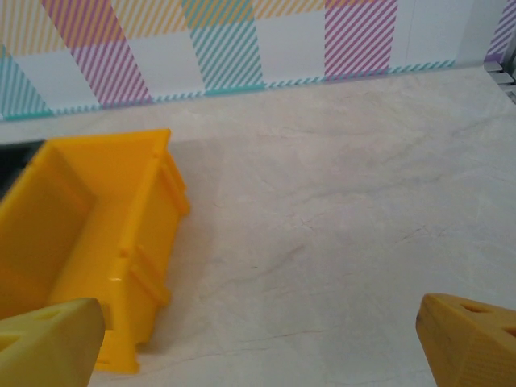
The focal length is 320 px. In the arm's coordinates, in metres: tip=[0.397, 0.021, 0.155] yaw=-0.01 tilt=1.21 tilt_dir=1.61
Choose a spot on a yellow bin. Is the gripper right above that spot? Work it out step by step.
Yellow bin: at (89, 234)
Where the gripper would land: below the picture
Gap right in the picture ≈ -0.184 m
Gap up in the picture ≈ 0.144 m
Picture right, in the arm's axes = (cos(yaw), sin(yaw)) = (cos(-0.01), sin(-0.01)) = (1.000, -0.010)
Picture up, in the arm's axes = (-sin(yaw), cos(yaw)) = (0.010, 1.000)
Move = gap right * picture right + gap up * picture up = -0.184 * (1.000, -0.010) + 0.144 * (0.010, 1.000) = (-0.183, 0.146) m
New position = tip + move = (0.397, 0.021) + (-0.183, 0.146) = (0.214, 0.167) m
Distance to move = sqrt((-0.183)^2 + 0.146^2) = 0.234 m
Lined up (within 0.02 m)? 0.234 >= 0.02, so no
